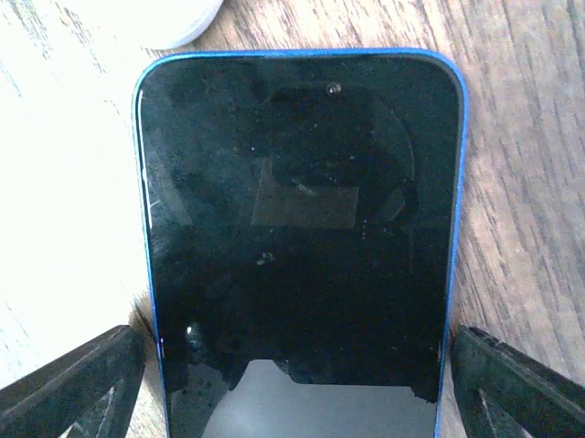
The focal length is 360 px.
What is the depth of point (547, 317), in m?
0.10
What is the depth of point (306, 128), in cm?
8.0
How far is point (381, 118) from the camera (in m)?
0.08
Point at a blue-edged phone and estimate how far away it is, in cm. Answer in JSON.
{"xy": [302, 171], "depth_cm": 8.2}
